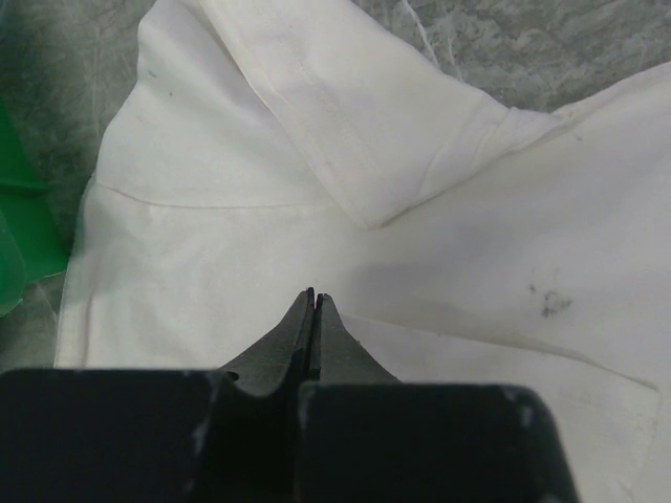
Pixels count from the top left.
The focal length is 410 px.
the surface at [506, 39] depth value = 196 millimeters.
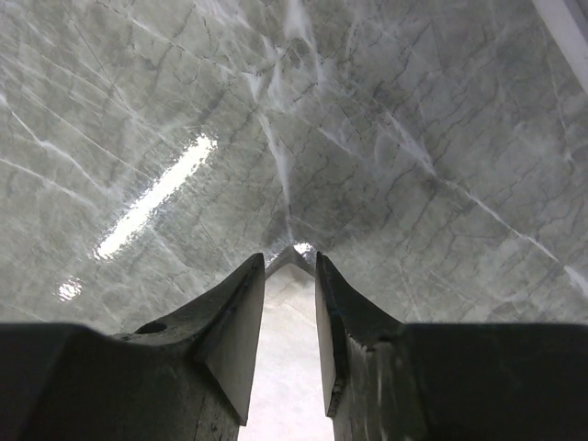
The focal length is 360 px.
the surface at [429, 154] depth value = 141 millimeters.
